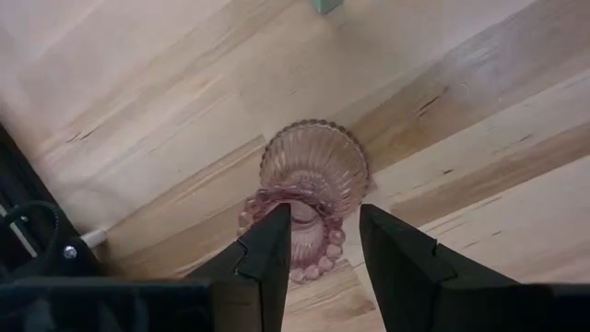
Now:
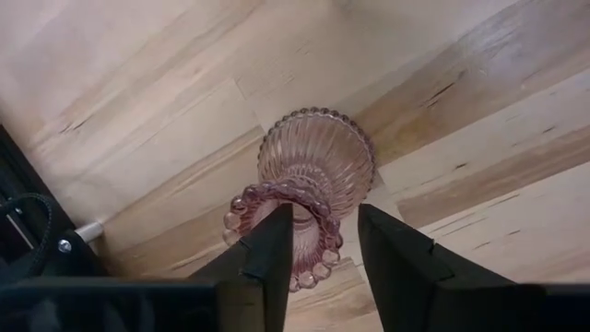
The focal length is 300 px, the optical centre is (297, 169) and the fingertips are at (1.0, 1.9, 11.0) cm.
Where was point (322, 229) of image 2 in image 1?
[326, 226]
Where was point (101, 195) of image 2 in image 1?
[107, 203]
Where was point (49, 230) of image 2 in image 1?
[56, 236]
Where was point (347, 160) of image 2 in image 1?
[344, 167]
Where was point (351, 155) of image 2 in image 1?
[348, 163]
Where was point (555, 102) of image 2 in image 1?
[530, 114]
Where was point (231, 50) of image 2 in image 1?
[236, 65]
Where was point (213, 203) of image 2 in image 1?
[215, 209]
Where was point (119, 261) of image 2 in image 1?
[122, 267]
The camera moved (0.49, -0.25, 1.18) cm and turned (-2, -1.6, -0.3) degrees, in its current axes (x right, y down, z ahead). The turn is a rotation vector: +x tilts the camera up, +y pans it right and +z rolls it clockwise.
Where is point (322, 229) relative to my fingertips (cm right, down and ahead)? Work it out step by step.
Same point in image 1: (326, 226)
Lens distortion: small, but the point shifts too little to triangulate reliably
Depth ≈ 9.7 cm
Right of the camera = (x − centre x) × depth / focal length = (322 − 297) × 9.7 / 300 = 0.8 cm
Down from the camera = (y − centre y) × depth / focal length = (229 − 169) × 9.7 / 300 = 1.9 cm
Offset = (right, down, depth) − fingertips = (0.8, 1.9, 9.7) − (1.0, 1.9, 11.0) = (-0.2, 0.0, -1.3) cm
Would the fingertips close on that exact spot? yes
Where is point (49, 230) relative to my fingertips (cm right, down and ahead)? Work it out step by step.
Same point in image 1: (56, 236)
Lens distortion: small
With the camera's turn undone = (56, 236) rotated by (2, 1.6, 0.3) degrees = (71, 223)
Disparity in x = 71 − 49 = 22 px
Pixels from centre = 71 − 297 = -226 px
Depth = (focal length × move right − pixels from centre × move ahead) / disparity = (300 × 0.49 − (-226) × 1.18) / 22 = (147 − (-266.68)) / 22 = 413.68 / 22 = 18.8 cm
Right of the camera ≈ -15.8 cm
Down from the camera ≈ 3.9 cm
Offset = (right, down, depth) − fingertips = (-15.8, 3.9, 18.8) − (1.0, 1.9, 11.0) = (-16.8, 2.0, 7.8) cm
Would the fingertips close on that exact spot? no
